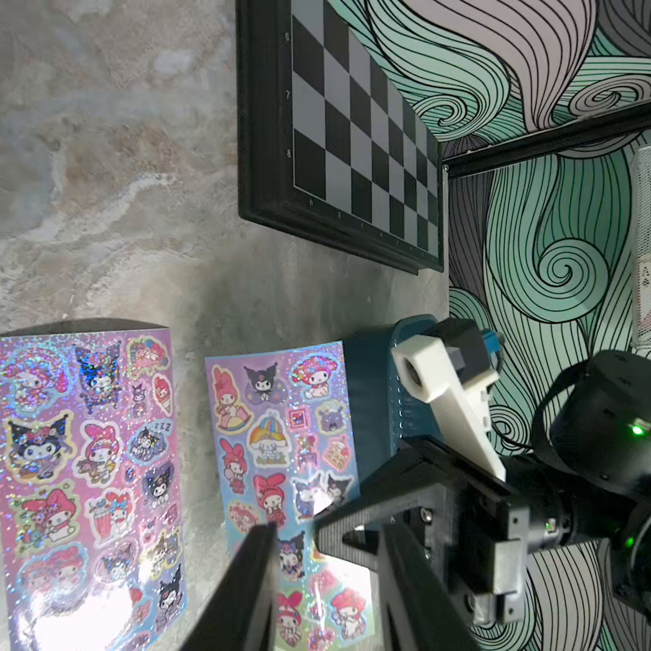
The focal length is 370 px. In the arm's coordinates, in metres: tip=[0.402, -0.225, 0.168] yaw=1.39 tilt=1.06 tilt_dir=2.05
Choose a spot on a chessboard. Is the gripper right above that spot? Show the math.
Chessboard: pixel (338, 147)
Spot straight below the gripper: (80, 456)
Offset right in the picture ≈ 0.170 m
Offset up in the picture ≈ 0.221 m
Picture right, in the arm's axes = (cos(yaw), sin(yaw)) = (cos(1.39), sin(1.39)) = (0.180, 0.984)
Picture up, in the arm's axes = (-sin(yaw), cos(yaw)) = (-0.984, 0.180)
Move = offset right * picture right + offset up * picture up = 0.170 * (0.180, 0.984) + 0.221 * (-0.984, 0.180) = (-0.187, 0.207) m
Target = tip + move = (0.402, -0.225) + (-0.187, 0.207) = (0.215, -0.018) m
Distance to move = sqrt((-0.187)^2 + 0.207^2) = 0.279 m
Lined up (within 0.02 m)? 0.279 >= 0.02, so no
